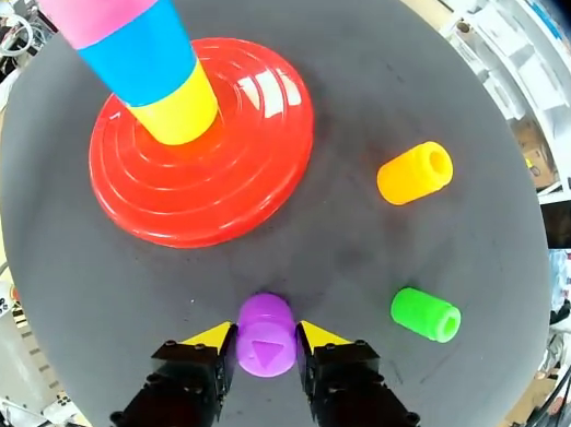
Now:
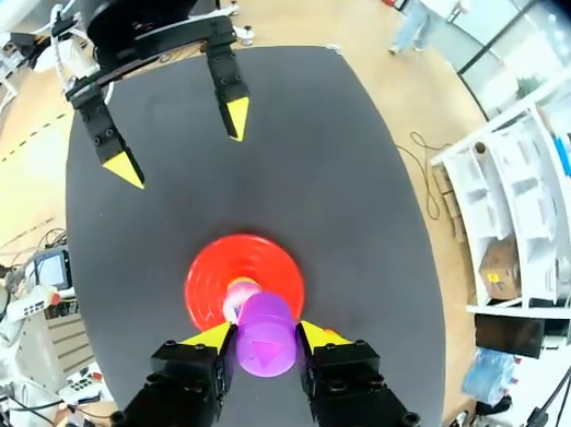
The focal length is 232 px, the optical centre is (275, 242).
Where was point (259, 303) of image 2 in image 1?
moved
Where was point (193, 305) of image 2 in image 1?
[96, 176]
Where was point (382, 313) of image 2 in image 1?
[457, 133]
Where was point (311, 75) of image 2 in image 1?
out of view
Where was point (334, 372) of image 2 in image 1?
on the gripper
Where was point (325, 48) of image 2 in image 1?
out of view
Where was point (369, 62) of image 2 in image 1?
out of view
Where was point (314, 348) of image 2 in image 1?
on the gripper
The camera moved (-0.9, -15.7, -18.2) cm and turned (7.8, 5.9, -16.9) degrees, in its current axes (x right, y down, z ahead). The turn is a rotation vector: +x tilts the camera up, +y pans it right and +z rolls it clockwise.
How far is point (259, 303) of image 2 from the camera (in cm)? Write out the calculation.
Match in image 1: it moved, so can't triangulate
Depth by eye ~ 12.0 cm
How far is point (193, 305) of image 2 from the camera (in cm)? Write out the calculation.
Match in image 1: (96, 176)
Lens distortion: too large to triangulate
Depth by eye ~ 30.2 cm
